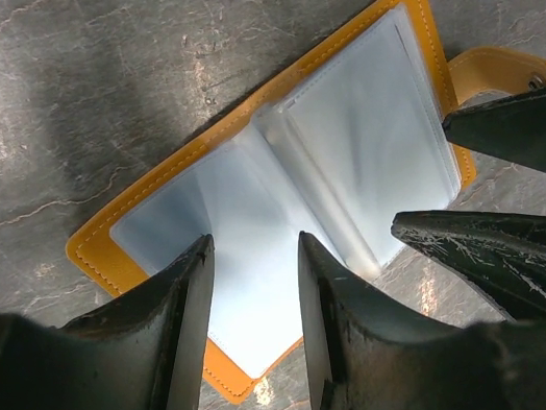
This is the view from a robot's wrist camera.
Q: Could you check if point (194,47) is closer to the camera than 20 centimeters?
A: Yes
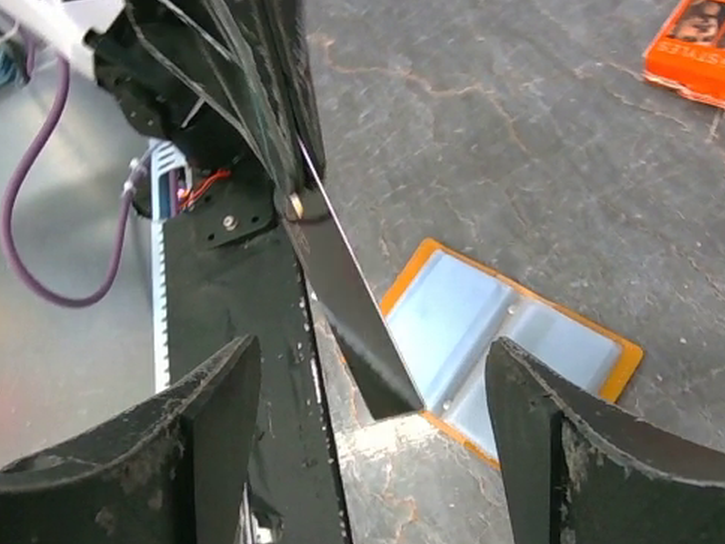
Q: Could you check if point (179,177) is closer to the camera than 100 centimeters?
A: Yes
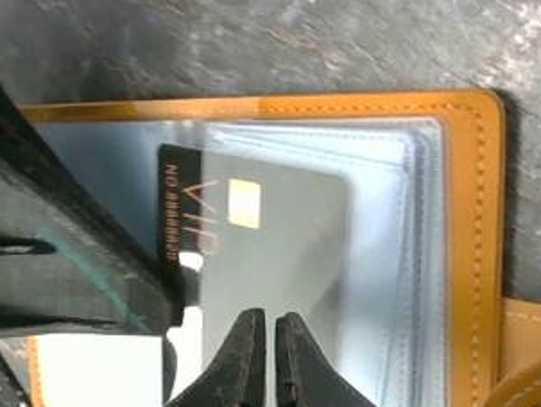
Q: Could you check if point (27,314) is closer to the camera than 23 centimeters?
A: Yes
